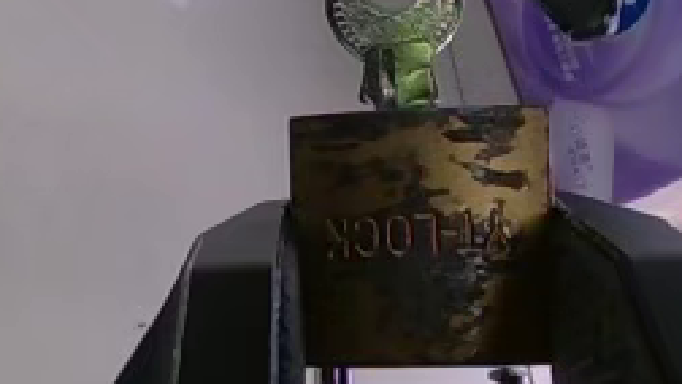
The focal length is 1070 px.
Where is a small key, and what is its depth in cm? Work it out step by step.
Position in the image: (393, 41)
Endpoints: (328, 21), (458, 21)
Size in pixels = 458 - 328 = 130 px
Physical size ≈ 1.2 cm
Distance from the camera = focal length × physical size / size in pixels = 1070 × 1.2 / 130 = 9.9 cm
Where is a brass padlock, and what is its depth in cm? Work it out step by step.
Position in the image: (418, 209)
Endpoints: (419, 111), (424, 362)
Size in pixels = √((424 - 419)² + (362 - 111)²) = 251 px
Physical size ≈ 2.3 cm
Distance from the camera = focal length × physical size / size in pixels = 1070 × 2.3 / 251 = 9.8 cm
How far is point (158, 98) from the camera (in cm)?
24.3
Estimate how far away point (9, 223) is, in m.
0.207
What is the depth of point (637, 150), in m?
0.290
